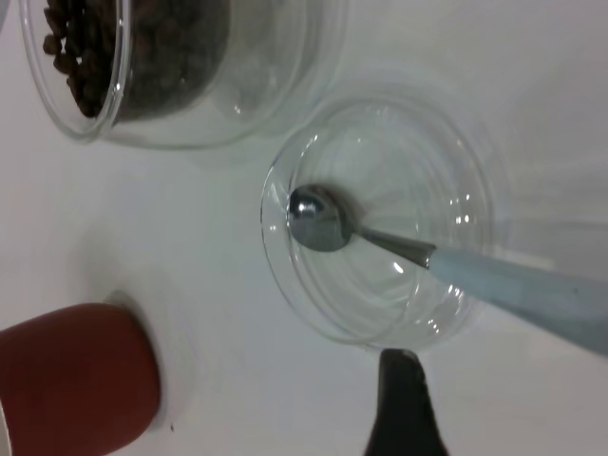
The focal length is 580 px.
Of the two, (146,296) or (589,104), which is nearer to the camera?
(589,104)

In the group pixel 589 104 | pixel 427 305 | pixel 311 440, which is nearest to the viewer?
pixel 589 104

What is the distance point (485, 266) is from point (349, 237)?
2.23 inches

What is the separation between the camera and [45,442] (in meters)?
0.310

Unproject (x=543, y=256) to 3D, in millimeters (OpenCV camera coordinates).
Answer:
(70, 7, 166)

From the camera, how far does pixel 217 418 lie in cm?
31.8

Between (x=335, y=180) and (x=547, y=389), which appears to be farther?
(x=335, y=180)

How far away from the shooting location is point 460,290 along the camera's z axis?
0.189 meters

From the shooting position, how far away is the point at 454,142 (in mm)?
182

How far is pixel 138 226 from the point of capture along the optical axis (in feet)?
1.147

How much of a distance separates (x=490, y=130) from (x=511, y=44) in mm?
24

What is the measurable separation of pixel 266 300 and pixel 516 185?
13.4 centimetres

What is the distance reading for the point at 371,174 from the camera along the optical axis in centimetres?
20.9

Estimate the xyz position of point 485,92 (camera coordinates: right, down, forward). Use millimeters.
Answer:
(55, -41, 171)

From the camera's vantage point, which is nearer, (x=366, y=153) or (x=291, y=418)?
(x=366, y=153)

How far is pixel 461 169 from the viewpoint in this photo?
18.1cm

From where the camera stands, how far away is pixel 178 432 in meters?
0.354

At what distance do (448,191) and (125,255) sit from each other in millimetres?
242

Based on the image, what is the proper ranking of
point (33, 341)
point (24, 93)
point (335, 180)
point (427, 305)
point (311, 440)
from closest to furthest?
point (427, 305)
point (335, 180)
point (311, 440)
point (33, 341)
point (24, 93)

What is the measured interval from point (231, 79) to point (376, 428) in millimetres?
199

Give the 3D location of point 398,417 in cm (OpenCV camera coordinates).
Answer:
(1.6, 3.0, 9.5)

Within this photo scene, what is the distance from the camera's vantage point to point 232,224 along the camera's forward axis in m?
0.278

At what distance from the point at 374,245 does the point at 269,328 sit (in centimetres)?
8.1
